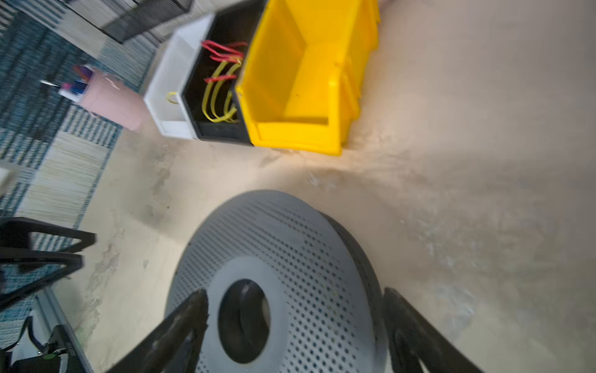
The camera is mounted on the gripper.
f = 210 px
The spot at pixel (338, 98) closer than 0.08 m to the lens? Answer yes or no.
No
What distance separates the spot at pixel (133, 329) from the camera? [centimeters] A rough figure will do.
33 cm
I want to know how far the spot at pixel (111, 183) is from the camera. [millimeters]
533 mm
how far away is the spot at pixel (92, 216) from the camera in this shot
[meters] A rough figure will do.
0.53 m
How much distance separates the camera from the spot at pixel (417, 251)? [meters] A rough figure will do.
0.18 m
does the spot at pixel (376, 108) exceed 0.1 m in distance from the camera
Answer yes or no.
Yes
